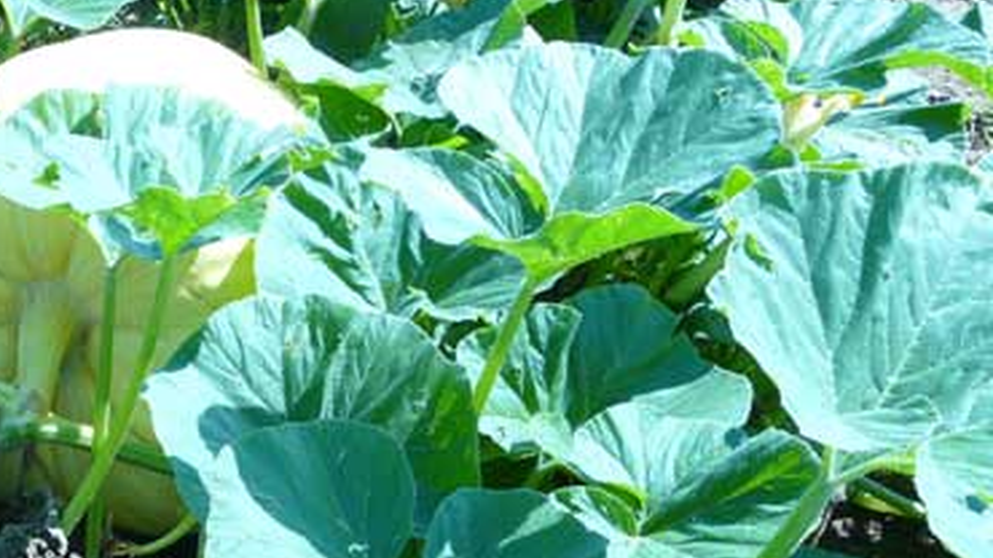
The camera sees the white pumpkin at a depth of 235cm.
